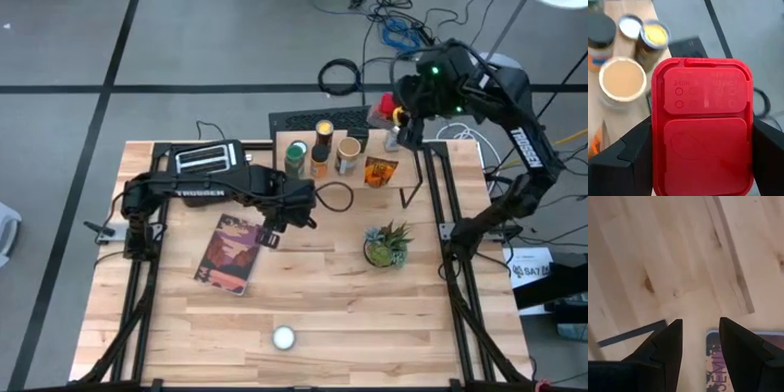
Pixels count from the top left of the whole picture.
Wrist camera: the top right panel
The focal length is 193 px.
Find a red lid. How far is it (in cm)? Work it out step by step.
Location: (671, 101)
Opposite edges: (652, 127), (752, 126)
Span in the image = √((752 − 652)² + (127 − 126)²) = 100 px
True span ≈ 4.7 cm
Distance = focal length × true span ÷ span in the image = 193 × 4.7 ÷ 100 = 9.1 cm
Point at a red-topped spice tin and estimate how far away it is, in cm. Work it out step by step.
Location: (701, 124)
Opposite edges: (652, 127), (752, 126)
Span in the image = √((752 − 652)² + (127 − 126)²) = 100 px
True span ≈ 4.7 cm
Distance = focal length × true span ÷ span in the image = 193 × 4.7 ÷ 100 = 9.1 cm
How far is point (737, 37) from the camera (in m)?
1.784
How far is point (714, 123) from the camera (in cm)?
8.5
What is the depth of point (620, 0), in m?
0.395
